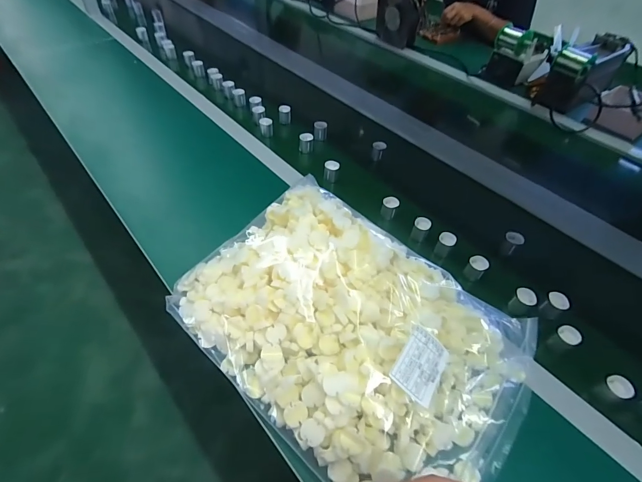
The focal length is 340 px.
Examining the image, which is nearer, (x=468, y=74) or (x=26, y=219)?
(x=468, y=74)

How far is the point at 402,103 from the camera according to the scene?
1.42 m

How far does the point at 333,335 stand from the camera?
445 mm

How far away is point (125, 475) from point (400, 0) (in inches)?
66.76

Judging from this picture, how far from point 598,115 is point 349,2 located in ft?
3.41

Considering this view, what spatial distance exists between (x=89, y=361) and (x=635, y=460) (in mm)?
1447

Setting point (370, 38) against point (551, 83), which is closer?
point (551, 83)

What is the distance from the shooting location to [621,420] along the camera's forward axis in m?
0.45

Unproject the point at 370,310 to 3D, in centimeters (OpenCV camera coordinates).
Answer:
(6.7, 9.5, 47.0)

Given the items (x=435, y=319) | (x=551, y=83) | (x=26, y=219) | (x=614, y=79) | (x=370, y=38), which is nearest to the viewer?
(x=435, y=319)

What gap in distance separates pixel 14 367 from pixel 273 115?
1.25 meters

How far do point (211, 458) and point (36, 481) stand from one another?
18.88 inches

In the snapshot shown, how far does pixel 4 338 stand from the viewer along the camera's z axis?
4.096 feet

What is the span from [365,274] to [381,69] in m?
1.19

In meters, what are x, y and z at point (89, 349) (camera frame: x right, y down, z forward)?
(-0.842, 0.395, 1.246)

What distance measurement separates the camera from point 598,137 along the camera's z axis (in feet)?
3.10

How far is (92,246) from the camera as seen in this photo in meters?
1.52

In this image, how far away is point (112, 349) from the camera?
1.24 m

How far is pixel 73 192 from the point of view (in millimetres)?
1630

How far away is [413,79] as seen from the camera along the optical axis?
4.394 ft

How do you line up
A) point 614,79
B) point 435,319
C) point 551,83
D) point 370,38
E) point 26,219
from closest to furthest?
point 435,319, point 551,83, point 614,79, point 370,38, point 26,219

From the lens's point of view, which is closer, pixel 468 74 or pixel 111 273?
pixel 468 74

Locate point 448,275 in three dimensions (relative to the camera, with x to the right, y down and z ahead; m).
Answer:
(0.183, 0.050, 0.495)
